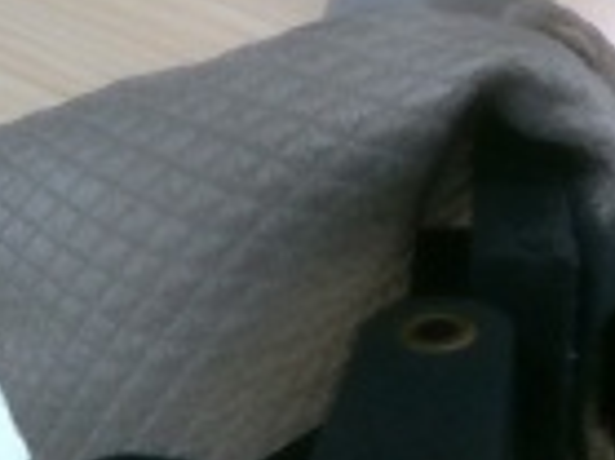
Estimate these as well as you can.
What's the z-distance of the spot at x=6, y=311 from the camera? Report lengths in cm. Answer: About 9.7 cm
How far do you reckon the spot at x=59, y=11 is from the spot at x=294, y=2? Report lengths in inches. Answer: About 3.3 in
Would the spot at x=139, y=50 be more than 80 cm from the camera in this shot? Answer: No
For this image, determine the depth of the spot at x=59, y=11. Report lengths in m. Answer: About 0.352 m
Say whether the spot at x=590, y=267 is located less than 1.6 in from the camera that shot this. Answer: No
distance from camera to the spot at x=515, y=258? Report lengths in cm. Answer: About 7.4 cm
